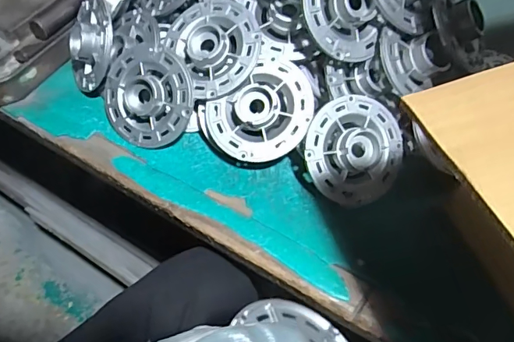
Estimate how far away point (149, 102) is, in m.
0.496
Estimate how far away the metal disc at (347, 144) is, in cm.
47.4
